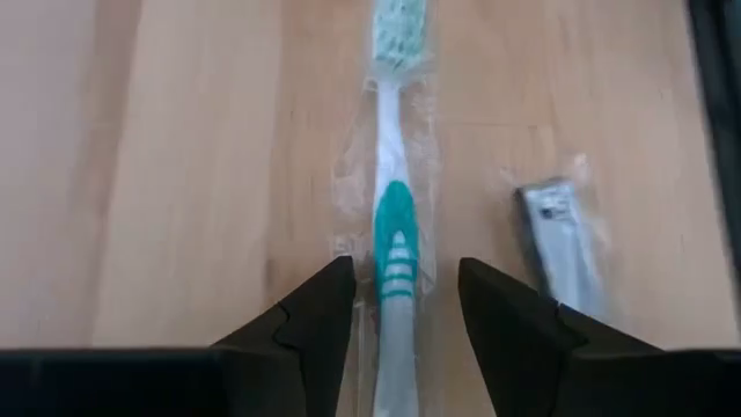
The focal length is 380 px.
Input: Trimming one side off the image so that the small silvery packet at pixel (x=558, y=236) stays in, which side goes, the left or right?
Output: Left
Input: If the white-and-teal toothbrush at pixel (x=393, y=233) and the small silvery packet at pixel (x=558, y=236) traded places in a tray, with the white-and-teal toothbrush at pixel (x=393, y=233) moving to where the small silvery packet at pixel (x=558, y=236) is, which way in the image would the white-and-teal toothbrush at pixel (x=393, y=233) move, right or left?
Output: Right
